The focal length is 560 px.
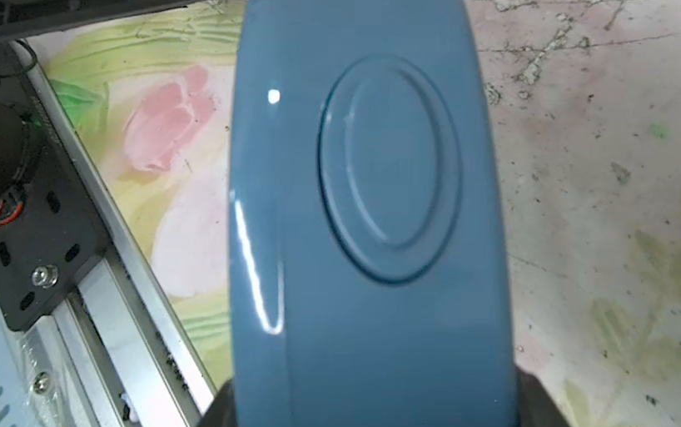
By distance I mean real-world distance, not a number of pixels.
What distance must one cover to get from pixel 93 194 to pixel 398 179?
12.14 inches

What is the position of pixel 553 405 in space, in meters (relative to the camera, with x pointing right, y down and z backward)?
(0.032, 0.026, -0.089)

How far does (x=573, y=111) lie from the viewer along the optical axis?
24.7 cm

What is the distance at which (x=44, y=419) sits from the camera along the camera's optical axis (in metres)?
0.330

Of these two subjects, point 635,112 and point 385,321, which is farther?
point 635,112

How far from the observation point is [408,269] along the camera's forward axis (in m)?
0.080

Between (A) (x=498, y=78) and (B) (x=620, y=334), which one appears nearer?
(B) (x=620, y=334)

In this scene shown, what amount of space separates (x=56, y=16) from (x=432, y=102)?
0.110 metres

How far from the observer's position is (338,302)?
82 millimetres

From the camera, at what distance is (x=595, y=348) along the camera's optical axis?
0.768 feet

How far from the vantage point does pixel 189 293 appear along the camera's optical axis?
311mm

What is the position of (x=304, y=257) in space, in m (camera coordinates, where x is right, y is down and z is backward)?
(-0.005, 0.005, -0.082)

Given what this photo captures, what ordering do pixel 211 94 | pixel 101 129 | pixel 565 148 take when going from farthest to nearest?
pixel 101 129 > pixel 211 94 > pixel 565 148

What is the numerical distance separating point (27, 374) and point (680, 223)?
336 millimetres

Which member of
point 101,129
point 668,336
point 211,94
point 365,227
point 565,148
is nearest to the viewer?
point 365,227

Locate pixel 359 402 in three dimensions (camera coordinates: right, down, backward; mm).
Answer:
(3, 23, -83)

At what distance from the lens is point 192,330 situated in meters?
0.308

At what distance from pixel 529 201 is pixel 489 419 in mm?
181

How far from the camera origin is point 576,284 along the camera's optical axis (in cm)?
23.9

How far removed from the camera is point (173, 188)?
12.83 inches

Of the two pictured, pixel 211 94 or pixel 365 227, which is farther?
pixel 211 94

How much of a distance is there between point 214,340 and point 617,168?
0.207 metres
